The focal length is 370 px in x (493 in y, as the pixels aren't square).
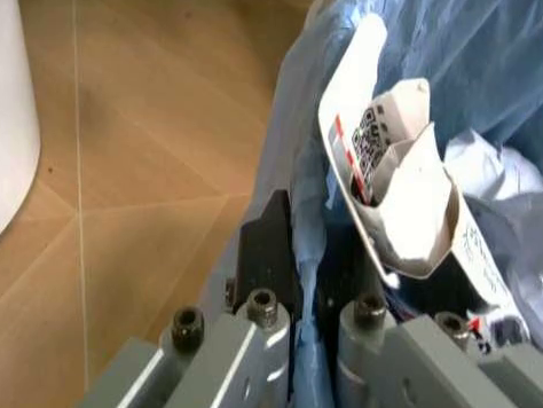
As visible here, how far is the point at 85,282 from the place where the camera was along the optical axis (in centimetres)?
43.8

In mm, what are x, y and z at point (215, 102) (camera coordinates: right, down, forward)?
(-95, -131, 637)

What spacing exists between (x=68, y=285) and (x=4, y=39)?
209 millimetres

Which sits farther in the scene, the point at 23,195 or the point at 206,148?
the point at 206,148

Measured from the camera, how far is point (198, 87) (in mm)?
642

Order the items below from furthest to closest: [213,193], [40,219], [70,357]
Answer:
1. [213,193]
2. [40,219]
3. [70,357]

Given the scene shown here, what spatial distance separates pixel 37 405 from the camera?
0.368 metres

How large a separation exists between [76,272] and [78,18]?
1.221ft

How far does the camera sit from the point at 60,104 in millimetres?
541

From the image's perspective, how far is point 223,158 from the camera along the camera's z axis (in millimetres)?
585

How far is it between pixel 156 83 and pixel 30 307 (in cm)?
33.0

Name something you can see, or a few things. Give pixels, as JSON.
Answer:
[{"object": "blue bag", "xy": [496, 51]}]

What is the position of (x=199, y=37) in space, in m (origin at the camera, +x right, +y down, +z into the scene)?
(-0.136, -0.238, 0.704)

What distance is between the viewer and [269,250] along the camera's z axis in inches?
4.39

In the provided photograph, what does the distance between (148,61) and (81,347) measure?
38.3 cm

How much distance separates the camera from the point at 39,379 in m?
0.378

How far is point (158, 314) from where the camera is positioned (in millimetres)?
447

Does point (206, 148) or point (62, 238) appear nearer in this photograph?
point (62, 238)
